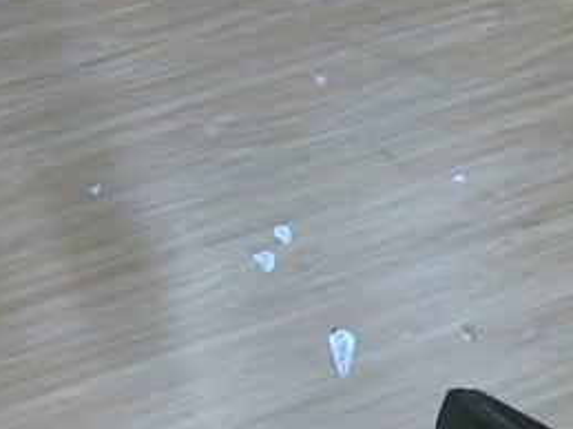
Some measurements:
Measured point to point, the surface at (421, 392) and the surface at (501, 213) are 6.8 centimeters apart.
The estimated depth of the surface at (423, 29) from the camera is 30.0 centimeters.
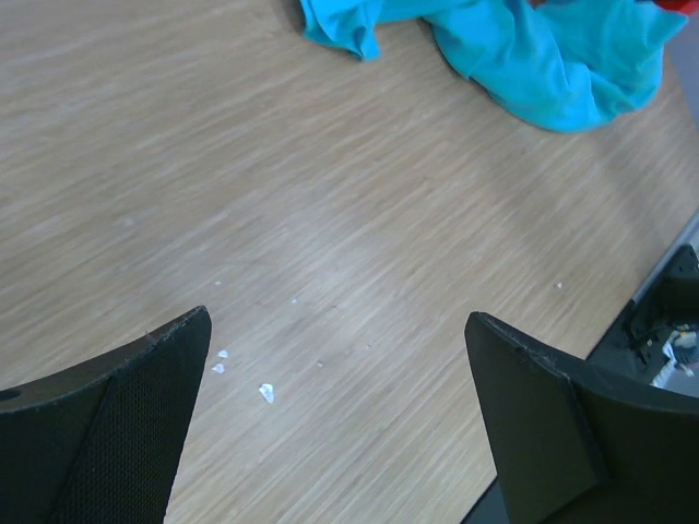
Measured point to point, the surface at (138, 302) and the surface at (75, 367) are 20.9 centimeters apart.
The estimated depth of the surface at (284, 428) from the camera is 32.6 centimeters.
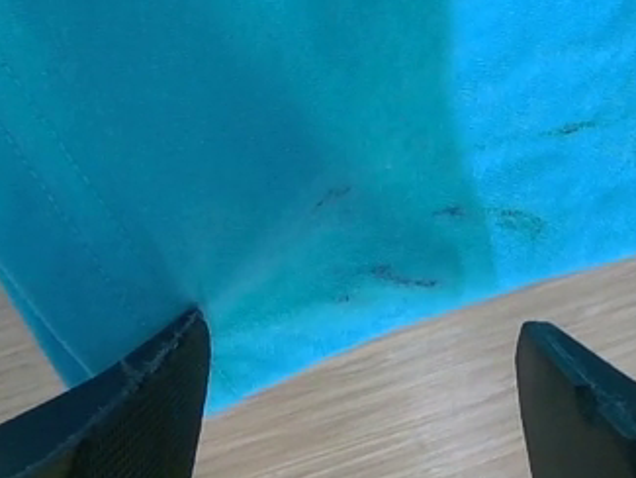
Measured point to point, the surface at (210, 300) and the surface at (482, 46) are 7.3 centimeters apart.
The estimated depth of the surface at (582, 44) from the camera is 14.0 centimeters.
